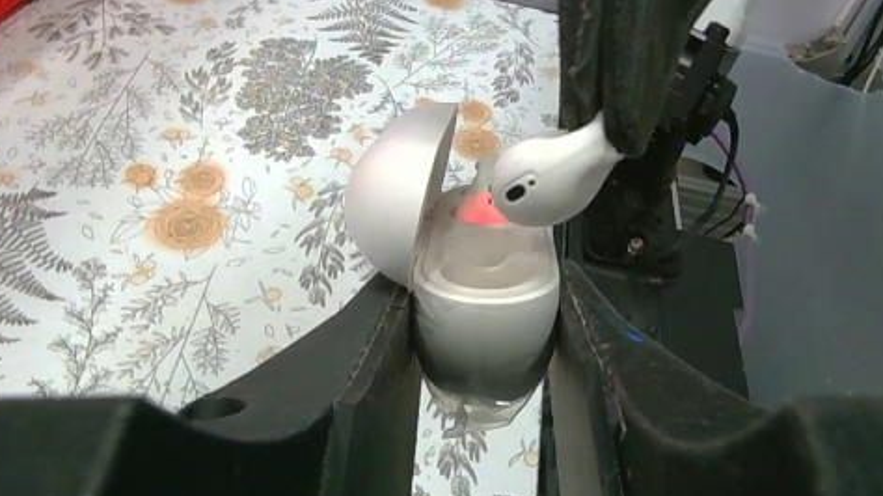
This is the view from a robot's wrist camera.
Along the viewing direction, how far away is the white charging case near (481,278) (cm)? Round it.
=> 11 cm.
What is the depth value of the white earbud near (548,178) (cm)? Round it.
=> 11 cm.
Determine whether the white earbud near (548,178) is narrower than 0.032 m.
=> Yep.
